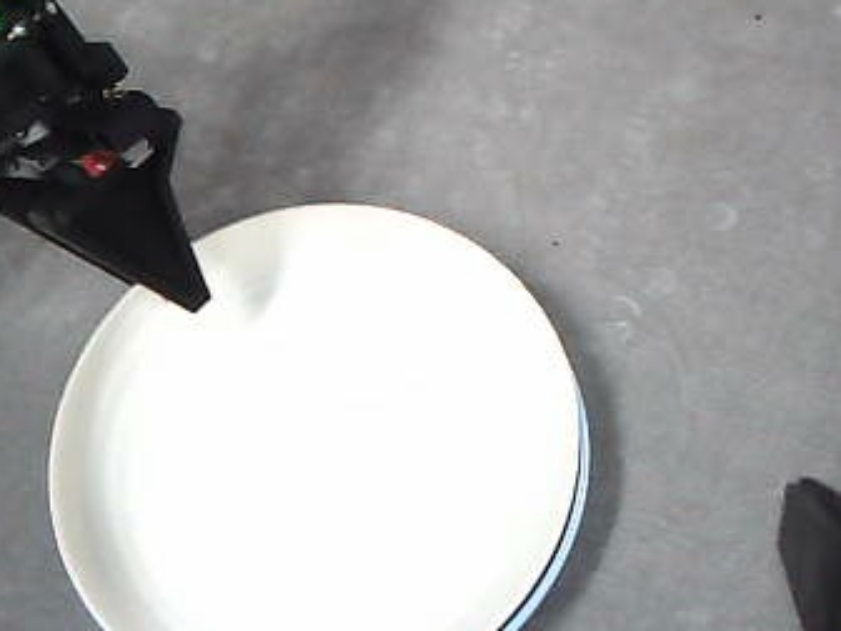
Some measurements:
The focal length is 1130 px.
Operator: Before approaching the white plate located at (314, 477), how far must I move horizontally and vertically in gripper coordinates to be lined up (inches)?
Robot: To line the gripper up with the white plate located at (314, 477) in its own frame, it should move 0.8in left and 6.9in down.
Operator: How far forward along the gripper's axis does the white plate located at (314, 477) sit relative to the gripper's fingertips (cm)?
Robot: The approach-axis offset between the TCP and the white plate located at (314, 477) is 28.2cm.
